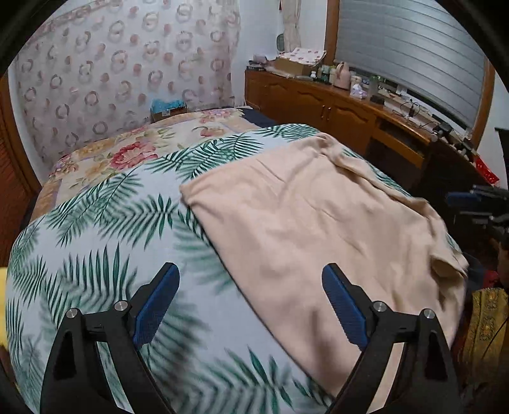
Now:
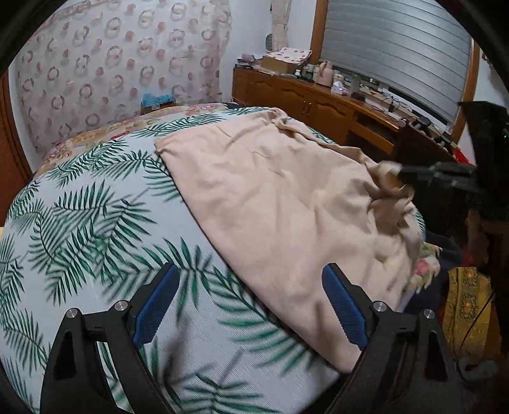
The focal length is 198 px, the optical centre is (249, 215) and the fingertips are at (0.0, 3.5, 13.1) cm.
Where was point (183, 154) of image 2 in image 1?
[224, 212]
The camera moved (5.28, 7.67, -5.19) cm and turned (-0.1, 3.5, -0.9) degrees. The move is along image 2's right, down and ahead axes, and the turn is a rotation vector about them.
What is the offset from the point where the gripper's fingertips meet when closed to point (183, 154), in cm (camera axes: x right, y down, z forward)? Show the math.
Same point in image 1: (224, 212)
Lens distortion: too large to triangulate
Depth ≈ 24.9 cm
Right of the camera ≈ -9.0 cm
Down from the camera ≈ -8.2 cm
From the fingertips = (right, down, depth) - fingertips = (-9.0, -8.2, 24.9) - (0.0, 3.5, 13.1) = (-9.0, -11.7, 11.8) cm
If I closed now, would that point be between the fingertips? no
